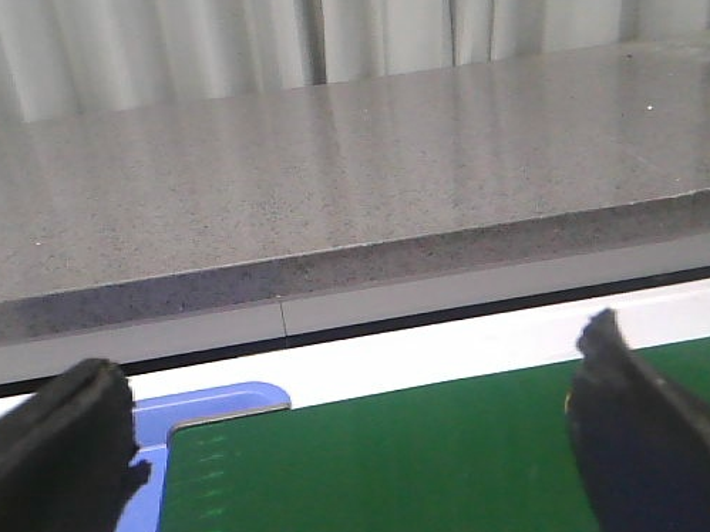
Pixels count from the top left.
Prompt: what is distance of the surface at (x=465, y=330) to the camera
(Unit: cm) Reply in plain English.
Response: Depth: 64.0 cm.

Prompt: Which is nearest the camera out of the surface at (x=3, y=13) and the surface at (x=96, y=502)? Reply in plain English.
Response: The closer one is the surface at (x=96, y=502).

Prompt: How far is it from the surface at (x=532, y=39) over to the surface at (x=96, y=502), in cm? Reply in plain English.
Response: About 128.1 cm apart.

